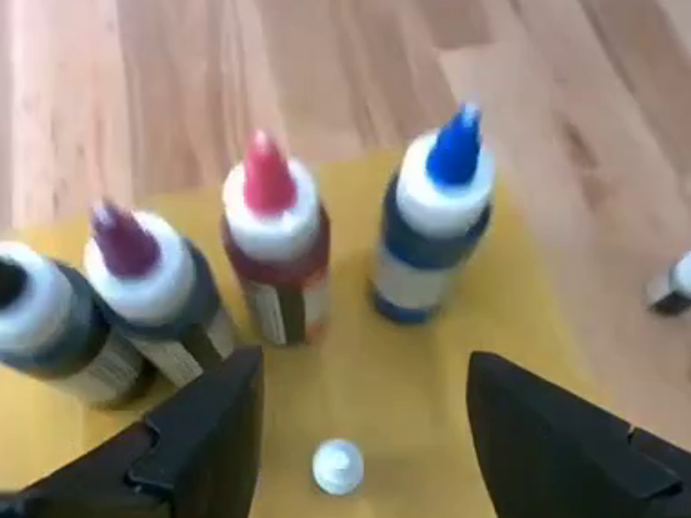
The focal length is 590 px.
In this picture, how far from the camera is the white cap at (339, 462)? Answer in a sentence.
That's 19.0 cm.

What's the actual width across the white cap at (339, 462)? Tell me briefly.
Close to 1.6 cm.

